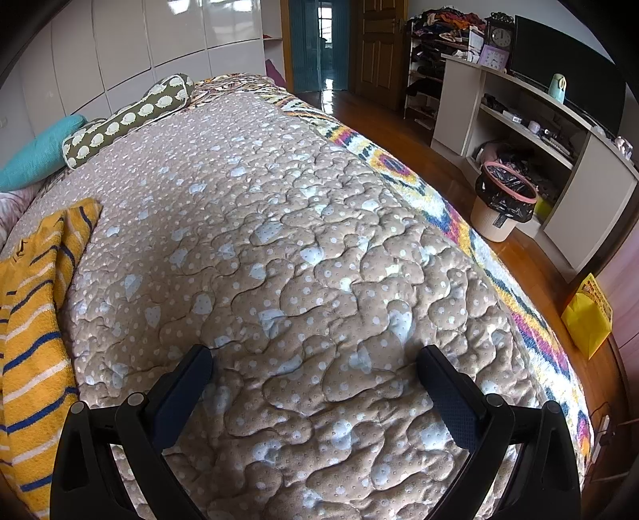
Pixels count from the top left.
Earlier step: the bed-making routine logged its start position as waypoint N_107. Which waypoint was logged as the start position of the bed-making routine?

The start position was logged as waypoint N_107.

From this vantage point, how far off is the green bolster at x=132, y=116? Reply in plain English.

The green bolster at x=132, y=116 appears at a camera distance of 0.402 m.

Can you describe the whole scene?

A bed with a beige, spotted quilted cover fills most of the view, with pillows and a yellow striped cloth along its left side. Across a strip of wooden floor stands a grey and white unit with a black screen on top and a lined waste bin beside it. An open doorway and shelves piled with clothes are at the back of the room.

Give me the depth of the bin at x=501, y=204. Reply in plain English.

In this image, the depth of the bin at x=501, y=204 is roughly 0.723 m.

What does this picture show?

It shows a bedroom with a large bed under a beige quilted cover, seen from above with two black gripper fingers in the foreground.

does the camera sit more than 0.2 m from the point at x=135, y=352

No.

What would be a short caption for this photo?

Gripper above a quilted bed

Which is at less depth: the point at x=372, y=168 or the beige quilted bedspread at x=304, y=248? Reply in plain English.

In the depth comparison of the point at x=372, y=168 and the beige quilted bedspread at x=304, y=248, the closer one is the beige quilted bedspread at x=304, y=248.

